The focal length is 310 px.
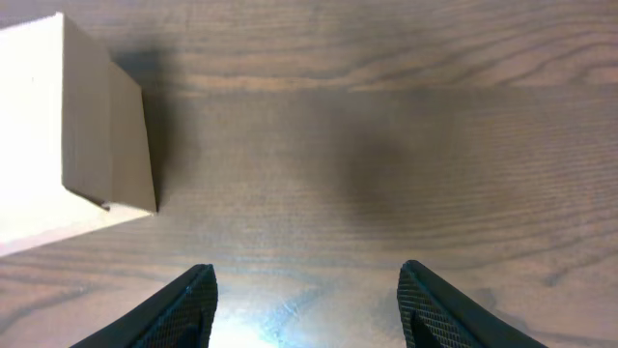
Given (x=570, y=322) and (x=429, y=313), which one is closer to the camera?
(x=429, y=313)

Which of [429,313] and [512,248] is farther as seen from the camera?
[512,248]

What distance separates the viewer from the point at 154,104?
31.0 centimetres

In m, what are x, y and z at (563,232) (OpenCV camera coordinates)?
(0.214, 0.050, 0.257)

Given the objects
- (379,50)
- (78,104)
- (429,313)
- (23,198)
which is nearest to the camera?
(429,313)

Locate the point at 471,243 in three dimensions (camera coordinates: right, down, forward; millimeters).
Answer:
(138, 59, 259)

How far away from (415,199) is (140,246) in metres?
0.243

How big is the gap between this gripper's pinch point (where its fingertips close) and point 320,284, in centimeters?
17.2

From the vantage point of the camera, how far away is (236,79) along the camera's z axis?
0.313m

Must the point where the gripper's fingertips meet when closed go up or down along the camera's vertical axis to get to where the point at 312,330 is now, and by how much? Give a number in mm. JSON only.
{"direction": "down", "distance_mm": 90}

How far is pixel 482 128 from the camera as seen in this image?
0.937 feet

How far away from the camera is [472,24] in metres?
0.317

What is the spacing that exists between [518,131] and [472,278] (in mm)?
140

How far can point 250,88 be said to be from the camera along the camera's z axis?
30.9 cm

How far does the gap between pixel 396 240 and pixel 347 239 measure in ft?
0.135

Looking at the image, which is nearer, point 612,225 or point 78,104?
point 78,104

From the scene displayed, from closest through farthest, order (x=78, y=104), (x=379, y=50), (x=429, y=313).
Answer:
(x=429, y=313), (x=78, y=104), (x=379, y=50)

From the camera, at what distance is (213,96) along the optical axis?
309 mm

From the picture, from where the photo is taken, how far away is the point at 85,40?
231 mm

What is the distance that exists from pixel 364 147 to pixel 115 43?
285mm

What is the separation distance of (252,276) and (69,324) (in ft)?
0.516

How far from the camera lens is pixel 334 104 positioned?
300 millimetres

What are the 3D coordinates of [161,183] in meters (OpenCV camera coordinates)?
(-0.133, 0.010, 0.287)

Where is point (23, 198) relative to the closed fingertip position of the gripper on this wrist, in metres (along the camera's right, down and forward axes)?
(-0.156, -0.020, 0.076)

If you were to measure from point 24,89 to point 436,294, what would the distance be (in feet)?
0.835

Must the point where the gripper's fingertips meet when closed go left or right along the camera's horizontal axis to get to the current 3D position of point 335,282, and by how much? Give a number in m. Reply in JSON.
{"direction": "right", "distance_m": 0.024}

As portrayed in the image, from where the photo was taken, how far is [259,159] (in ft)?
0.946
